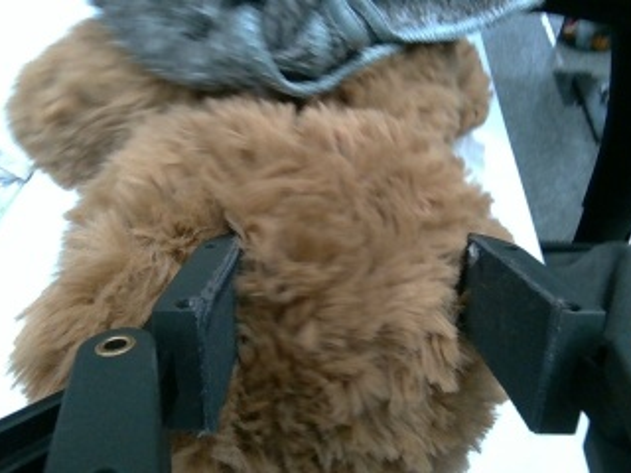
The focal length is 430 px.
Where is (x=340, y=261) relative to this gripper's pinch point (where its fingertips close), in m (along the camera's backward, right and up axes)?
(0.023, -0.005, 0.002)

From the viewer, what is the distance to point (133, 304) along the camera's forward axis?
8.6 centimetres

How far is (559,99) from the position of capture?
1.225 meters

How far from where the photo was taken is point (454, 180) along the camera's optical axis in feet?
0.335

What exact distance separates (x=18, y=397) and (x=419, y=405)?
18.0 centimetres

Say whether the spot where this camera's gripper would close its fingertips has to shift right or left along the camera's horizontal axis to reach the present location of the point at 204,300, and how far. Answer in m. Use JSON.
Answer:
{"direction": "left", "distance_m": 0.028}

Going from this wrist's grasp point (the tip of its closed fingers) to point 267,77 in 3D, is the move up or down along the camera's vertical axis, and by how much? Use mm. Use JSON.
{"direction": "up", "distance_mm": 53}

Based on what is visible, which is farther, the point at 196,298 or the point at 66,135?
the point at 66,135

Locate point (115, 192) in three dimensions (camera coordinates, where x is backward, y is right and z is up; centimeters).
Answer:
(-9.5, -4.4, 1.0)

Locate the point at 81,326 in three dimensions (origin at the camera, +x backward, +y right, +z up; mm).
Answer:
(-83, -45, -17)

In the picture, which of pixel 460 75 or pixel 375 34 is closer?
pixel 375 34

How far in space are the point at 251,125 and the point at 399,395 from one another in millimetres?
76

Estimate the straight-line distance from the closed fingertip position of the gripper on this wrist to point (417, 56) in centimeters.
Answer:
8.0

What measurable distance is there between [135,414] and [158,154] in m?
0.063

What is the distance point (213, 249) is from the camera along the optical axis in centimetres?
8.7

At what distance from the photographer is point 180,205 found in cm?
9.3

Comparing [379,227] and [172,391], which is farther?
[379,227]

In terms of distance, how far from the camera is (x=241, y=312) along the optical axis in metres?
0.086

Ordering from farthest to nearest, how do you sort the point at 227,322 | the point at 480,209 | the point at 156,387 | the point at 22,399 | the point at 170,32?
1. the point at 22,399
2. the point at 170,32
3. the point at 480,209
4. the point at 227,322
5. the point at 156,387

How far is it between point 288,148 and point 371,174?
22 mm

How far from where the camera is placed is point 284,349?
8.5 centimetres

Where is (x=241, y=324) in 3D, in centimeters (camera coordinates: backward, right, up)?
(-8.6, -1.5, -1.8)

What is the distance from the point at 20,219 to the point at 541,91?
137.3 centimetres

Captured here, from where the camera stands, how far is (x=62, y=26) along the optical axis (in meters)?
0.354

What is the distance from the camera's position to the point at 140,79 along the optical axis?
5.43 inches

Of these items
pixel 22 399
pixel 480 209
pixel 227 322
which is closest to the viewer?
pixel 227 322

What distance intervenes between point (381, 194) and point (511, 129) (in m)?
1.230
